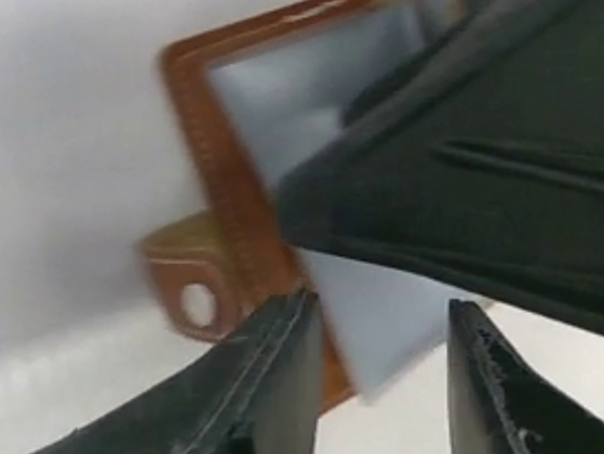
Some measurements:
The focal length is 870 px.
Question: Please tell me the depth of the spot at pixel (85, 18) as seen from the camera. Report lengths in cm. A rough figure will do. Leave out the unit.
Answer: 20

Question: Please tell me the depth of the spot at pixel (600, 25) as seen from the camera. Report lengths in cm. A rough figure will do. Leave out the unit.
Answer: 13

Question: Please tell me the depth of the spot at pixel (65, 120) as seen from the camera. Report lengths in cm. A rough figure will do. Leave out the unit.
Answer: 21

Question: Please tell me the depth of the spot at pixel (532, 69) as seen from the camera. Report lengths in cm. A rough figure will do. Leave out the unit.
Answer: 14

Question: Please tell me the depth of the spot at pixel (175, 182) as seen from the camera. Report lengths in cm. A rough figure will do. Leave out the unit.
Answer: 22

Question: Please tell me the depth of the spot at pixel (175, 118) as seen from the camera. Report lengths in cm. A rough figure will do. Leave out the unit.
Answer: 21

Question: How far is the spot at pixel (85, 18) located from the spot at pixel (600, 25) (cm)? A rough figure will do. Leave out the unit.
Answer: 12

